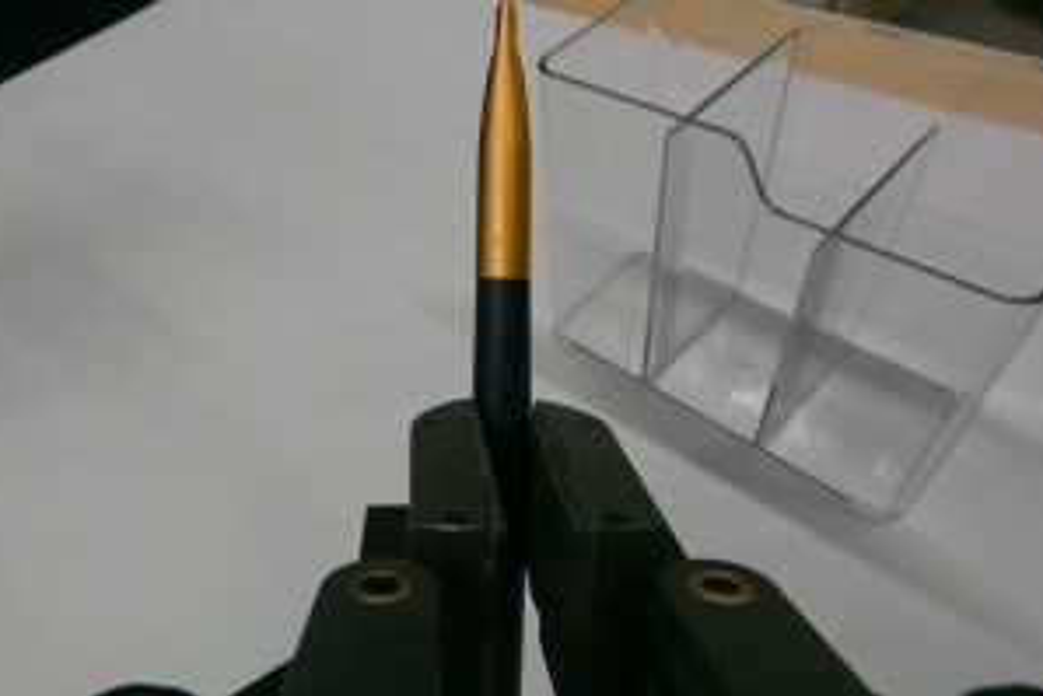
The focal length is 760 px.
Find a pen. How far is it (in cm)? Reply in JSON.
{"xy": [502, 313], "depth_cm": 8.6}
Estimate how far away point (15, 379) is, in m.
0.301
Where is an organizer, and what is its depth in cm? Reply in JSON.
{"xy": [838, 183], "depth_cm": 22.2}
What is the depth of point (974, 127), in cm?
18.8
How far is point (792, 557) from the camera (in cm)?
21.0
